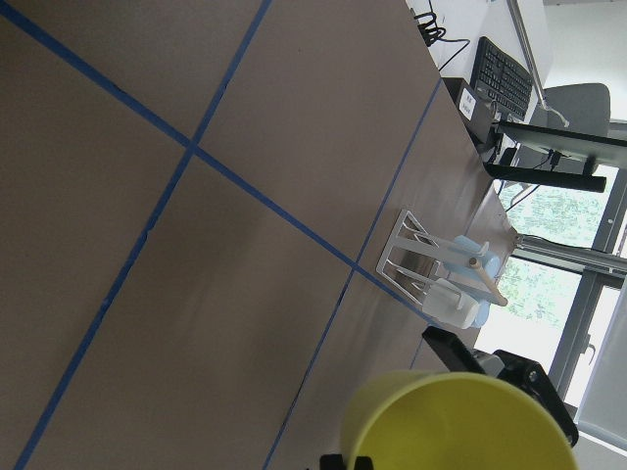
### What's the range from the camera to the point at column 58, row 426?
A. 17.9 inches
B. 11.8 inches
A

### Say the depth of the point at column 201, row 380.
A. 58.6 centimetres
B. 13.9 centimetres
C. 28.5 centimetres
A

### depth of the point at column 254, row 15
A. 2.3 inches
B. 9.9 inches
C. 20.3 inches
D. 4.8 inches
C

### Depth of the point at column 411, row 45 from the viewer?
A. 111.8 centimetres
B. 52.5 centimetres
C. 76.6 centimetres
C

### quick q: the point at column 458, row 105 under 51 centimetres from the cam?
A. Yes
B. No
B

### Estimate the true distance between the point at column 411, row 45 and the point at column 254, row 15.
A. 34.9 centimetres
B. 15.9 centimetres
A

